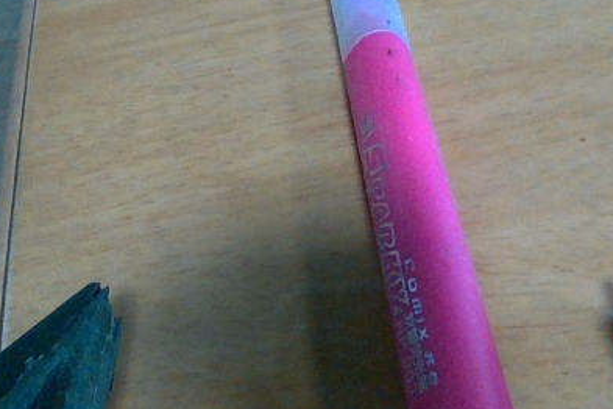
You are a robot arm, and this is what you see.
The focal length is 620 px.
Prompt: From the wrist cam's point of view, where is the marker at [425, 255] relative to the gripper's aim, horizontally and vertically, in mm?
Response: 12 mm to the right, 8 mm up.

Prompt: Robot, how far forward along the approach axis is the marker at [425, 255] from your fingertips, in mm?
Response: 6 mm.

